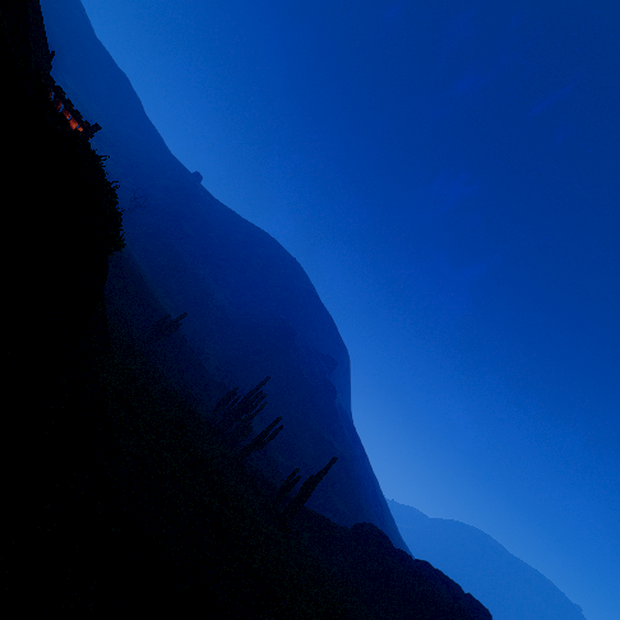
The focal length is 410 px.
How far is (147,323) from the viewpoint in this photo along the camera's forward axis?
40.4 metres

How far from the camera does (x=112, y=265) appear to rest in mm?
37410

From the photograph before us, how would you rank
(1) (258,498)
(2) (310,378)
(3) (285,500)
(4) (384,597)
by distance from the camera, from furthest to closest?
(2) (310,378) → (3) (285,500) → (4) (384,597) → (1) (258,498)

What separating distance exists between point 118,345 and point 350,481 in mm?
52970

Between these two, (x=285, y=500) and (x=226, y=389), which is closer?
(x=285, y=500)

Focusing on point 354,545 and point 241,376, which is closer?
point 354,545

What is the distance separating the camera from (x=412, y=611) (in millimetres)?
23691

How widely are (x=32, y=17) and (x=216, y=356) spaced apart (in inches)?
2095

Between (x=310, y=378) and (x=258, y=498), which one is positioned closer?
(x=258, y=498)

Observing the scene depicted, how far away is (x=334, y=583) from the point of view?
18173mm

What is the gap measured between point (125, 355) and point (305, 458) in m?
44.7

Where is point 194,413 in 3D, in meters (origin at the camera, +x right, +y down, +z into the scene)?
(-6.08, 5.49, 21.92)

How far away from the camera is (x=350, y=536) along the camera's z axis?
30.3m

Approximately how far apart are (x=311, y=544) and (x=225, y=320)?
5354 centimetres

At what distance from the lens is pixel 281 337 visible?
80.1 metres

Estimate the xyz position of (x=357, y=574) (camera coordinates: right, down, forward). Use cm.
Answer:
(302, 1669, 2589)

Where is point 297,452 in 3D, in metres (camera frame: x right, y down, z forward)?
(-1.75, 20.76, 60.02)

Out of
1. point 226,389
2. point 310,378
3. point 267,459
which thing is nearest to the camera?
point 267,459

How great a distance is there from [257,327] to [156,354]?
42.0 meters

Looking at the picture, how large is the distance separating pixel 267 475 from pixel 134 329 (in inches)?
679

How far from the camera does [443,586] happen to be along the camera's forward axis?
27408 millimetres

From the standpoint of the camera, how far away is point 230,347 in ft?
225

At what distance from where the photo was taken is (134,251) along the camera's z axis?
6609 centimetres
